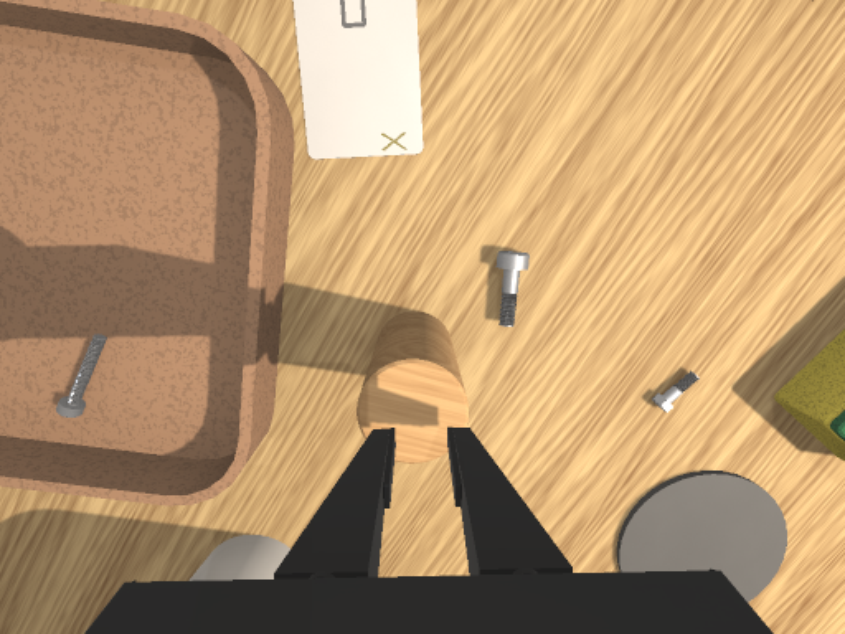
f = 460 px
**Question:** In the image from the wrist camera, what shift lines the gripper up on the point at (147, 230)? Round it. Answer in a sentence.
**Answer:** To center the point at (147, 230) on the tool axis, the gripper moves 0.13 m to the left and 0.06 m up.

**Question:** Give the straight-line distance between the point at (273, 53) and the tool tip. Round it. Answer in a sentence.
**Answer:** The point at (273, 53) sits 0.18 m from the gripper's fingertips.

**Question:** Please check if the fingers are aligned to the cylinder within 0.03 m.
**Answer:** Yes.

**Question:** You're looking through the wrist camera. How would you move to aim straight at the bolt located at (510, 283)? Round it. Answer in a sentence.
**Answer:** The planar move that aligns the end effector with the bolt located at (510, 283) is 0.04 m to the right and 0.04 m up.

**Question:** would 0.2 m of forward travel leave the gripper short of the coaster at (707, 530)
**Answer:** No.

